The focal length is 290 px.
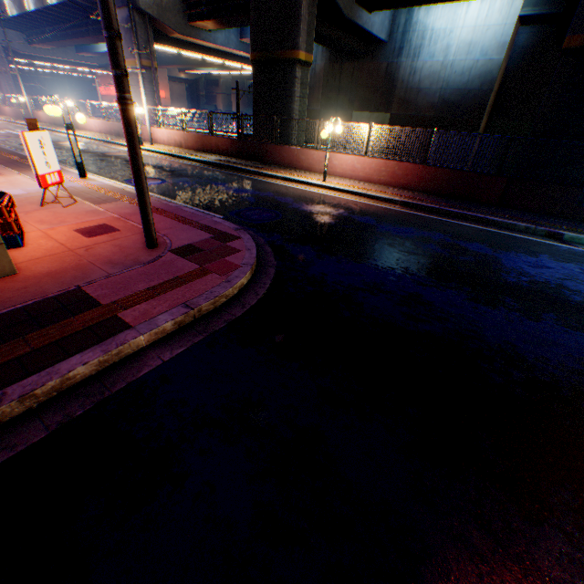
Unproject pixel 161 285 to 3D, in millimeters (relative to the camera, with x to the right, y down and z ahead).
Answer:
(-2004, -105, 4500)

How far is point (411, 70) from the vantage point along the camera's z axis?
19.6 metres

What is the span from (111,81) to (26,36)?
14.7 metres

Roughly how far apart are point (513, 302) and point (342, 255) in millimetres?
3241

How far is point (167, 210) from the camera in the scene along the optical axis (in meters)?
7.78

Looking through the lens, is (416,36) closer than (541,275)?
No

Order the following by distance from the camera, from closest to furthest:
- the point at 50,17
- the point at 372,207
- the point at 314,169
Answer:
the point at 372,207, the point at 314,169, the point at 50,17

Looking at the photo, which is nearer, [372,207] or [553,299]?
[553,299]

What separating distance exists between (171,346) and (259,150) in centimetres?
1475

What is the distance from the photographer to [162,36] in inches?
880

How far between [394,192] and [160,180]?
9.55m

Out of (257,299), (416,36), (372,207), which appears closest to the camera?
(257,299)

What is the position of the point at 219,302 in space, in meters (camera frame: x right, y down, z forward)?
(-1.10, 0.16, 4.41)

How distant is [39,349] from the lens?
3.20 m

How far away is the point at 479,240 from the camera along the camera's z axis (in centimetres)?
800

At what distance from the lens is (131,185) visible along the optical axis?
1077cm

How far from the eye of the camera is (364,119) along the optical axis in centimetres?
2245

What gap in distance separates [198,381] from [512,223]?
10.2m

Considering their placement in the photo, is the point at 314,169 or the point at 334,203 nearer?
the point at 334,203

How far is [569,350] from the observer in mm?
4117

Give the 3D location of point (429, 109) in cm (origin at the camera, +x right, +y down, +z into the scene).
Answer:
(933, -1236, 1983)

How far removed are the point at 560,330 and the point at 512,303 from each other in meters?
0.79

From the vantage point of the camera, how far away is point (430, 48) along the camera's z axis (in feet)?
61.0
